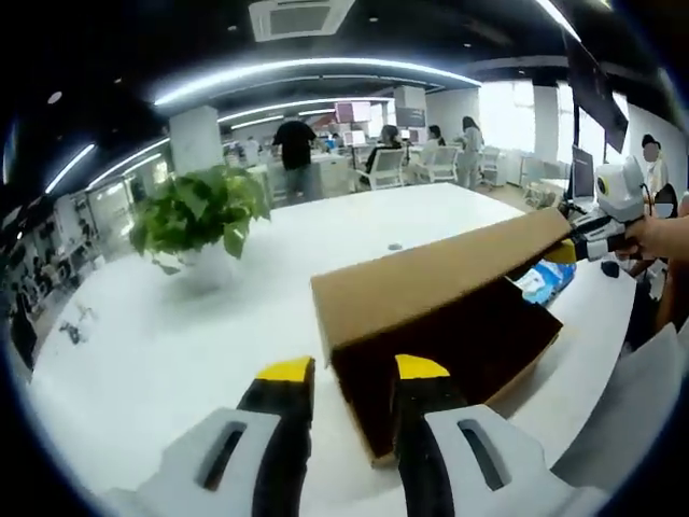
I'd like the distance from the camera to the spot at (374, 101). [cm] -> 505.1 cm
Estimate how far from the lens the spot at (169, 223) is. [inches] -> 13.5 in
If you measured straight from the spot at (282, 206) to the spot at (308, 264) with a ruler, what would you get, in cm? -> 270.3 cm
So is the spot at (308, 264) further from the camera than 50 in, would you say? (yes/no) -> no
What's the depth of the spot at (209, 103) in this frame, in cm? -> 365.3 cm
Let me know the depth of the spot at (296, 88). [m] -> 4.484 m
